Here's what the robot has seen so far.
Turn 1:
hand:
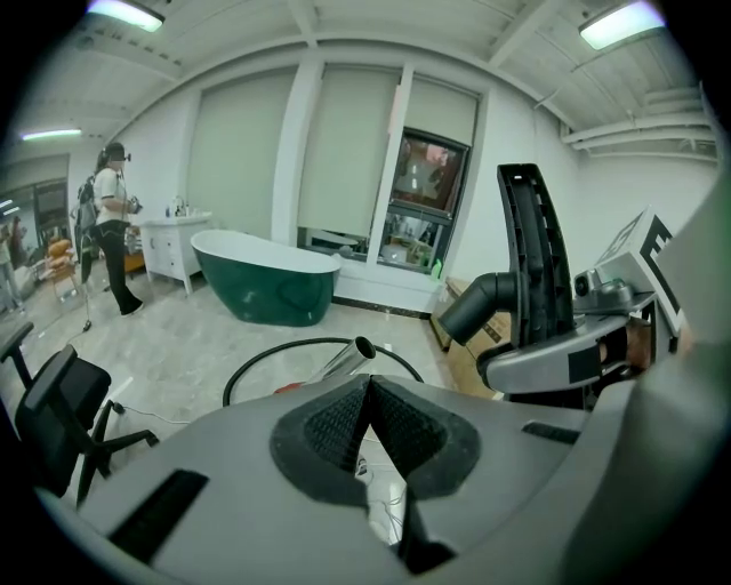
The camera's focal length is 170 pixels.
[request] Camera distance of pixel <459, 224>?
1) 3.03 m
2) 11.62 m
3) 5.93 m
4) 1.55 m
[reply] 4
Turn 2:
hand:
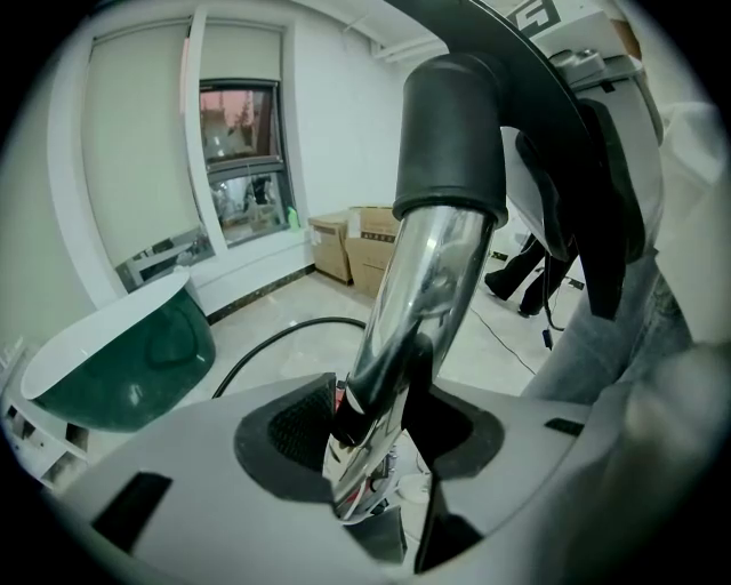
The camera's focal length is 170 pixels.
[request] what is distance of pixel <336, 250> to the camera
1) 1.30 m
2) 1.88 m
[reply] 1
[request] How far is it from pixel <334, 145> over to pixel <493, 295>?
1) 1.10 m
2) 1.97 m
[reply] 2
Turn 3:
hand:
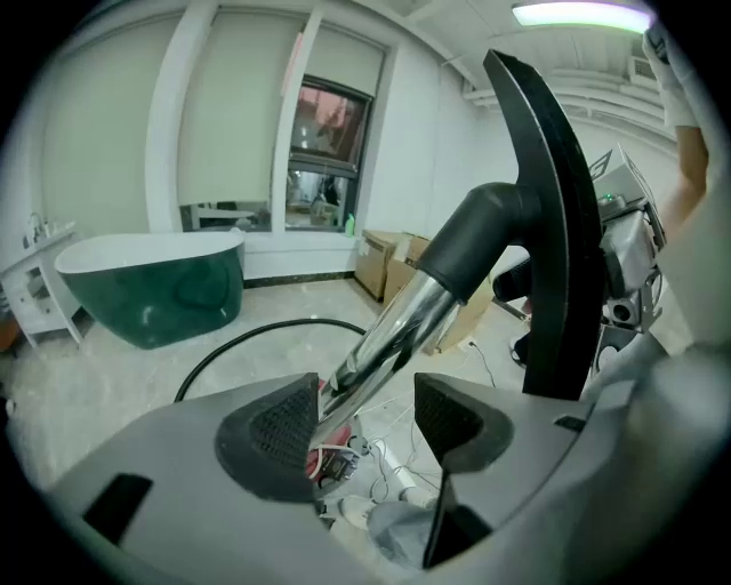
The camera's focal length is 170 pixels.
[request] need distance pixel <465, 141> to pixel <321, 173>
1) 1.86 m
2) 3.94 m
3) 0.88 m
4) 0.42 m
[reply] 1
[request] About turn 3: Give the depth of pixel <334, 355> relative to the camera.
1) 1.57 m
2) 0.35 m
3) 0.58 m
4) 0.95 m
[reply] 4
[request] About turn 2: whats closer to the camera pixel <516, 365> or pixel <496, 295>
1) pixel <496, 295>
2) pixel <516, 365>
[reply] 2
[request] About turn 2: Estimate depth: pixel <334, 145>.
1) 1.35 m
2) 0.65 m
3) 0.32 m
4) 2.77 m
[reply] 1
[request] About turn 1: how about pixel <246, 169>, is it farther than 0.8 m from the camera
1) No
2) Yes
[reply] 2
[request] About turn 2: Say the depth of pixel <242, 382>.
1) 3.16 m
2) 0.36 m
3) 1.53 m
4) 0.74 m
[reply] 4
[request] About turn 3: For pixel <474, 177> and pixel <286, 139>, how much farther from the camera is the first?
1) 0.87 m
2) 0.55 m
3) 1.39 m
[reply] 1
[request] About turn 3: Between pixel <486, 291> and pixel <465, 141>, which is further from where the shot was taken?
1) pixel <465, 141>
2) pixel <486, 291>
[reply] 1
